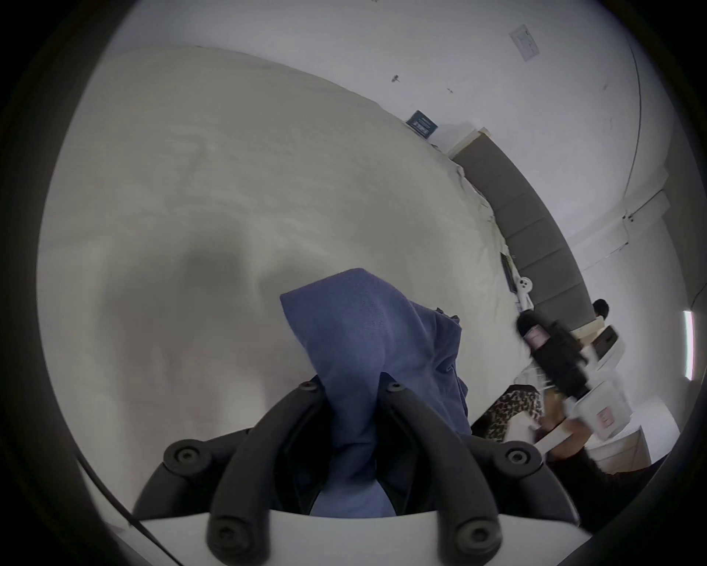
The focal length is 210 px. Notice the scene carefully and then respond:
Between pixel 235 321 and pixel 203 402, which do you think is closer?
pixel 203 402

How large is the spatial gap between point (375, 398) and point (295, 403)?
0.127 feet

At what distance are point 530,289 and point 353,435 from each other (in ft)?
2.89

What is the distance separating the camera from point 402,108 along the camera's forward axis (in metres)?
0.81

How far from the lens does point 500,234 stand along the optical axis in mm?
757

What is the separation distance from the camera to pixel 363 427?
0.279 feet

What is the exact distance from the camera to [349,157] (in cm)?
31.9

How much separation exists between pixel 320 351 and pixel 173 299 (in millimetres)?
113

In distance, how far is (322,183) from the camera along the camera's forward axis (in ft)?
0.82

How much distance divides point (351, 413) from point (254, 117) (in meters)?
0.37

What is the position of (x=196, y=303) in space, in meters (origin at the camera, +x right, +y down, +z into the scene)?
(-0.113, 0.014, 0.122)

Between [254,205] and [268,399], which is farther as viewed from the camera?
[254,205]

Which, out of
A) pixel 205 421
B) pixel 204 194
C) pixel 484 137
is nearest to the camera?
pixel 205 421

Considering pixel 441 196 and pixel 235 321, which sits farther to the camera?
pixel 441 196

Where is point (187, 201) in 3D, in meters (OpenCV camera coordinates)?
(-0.148, -0.073, 0.138)

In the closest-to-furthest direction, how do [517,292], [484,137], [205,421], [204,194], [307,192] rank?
[205,421], [204,194], [307,192], [517,292], [484,137]

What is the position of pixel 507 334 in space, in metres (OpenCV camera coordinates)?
(0.428, 0.142, 0.472)

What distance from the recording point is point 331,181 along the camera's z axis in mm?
262

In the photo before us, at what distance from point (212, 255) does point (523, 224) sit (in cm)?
106.4

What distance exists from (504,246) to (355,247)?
0.82 m

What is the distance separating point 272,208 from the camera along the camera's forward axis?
7.50 inches

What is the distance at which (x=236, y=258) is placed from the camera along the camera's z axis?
6.00 inches

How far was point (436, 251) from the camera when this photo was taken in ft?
1.19
